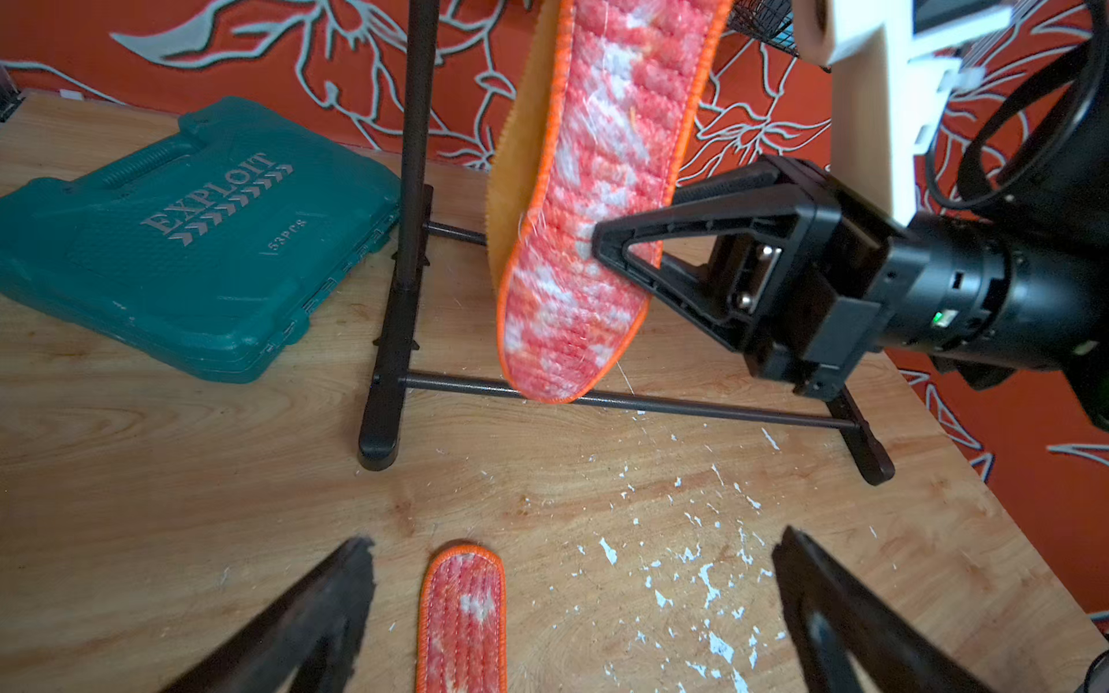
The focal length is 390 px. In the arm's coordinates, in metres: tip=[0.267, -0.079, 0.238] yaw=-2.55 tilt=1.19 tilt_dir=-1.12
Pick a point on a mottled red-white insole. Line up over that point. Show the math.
Mottled red-white insole: at (572, 313)
Spot straight below the gripper: (449, 633)
Gap right in the picture ≈ 0.015 m
Gap up in the picture ≈ 0.105 m
Picture right, in the arm's axes = (cos(yaw), sin(yaw)) = (cos(-2.55), sin(-2.55)) = (-0.830, -0.558)
Picture up, in the arm's axes = (-sin(yaw), cos(yaw)) = (0.558, -0.830)
Move = gap right × picture right + gap up × picture up = 0.015 × (-0.830, -0.558) + 0.105 × (0.558, -0.830) = (0.046, -0.096) m
Target = tip + move = (0.267, -0.079) + (0.046, -0.096) = (0.313, -0.175) m
Length of the move = √(0.046² + (-0.096)²) = 0.106 m
Lined up already (within 0.02 m)? 0.106 ≥ 0.02, so no
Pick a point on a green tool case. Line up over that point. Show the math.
Green tool case: at (190, 251)
Spot straight below the gripper: (449, 633)
Gap right in the picture ≈ -0.229 m
Gap up in the picture ≈ 0.203 m
Picture right, in the arm's axes = (cos(yaw), sin(yaw)) = (cos(-2.55), sin(-2.55)) = (-0.830, -0.558)
Picture up, in the arm's axes = (-sin(yaw), cos(yaw)) = (0.558, -0.830)
Move = gap right × picture right + gap up × picture up = -0.229 × (-0.830, -0.558) + 0.203 × (0.558, -0.830) = (0.303, -0.041) m
Target = tip + move = (0.267, -0.079) + (0.303, -0.041) = (0.570, -0.120) m
Length of the move = √(0.303² + (-0.041)²) = 0.306 m
Lined up already (within 0.02 m)? 0.306 ≥ 0.02, so no
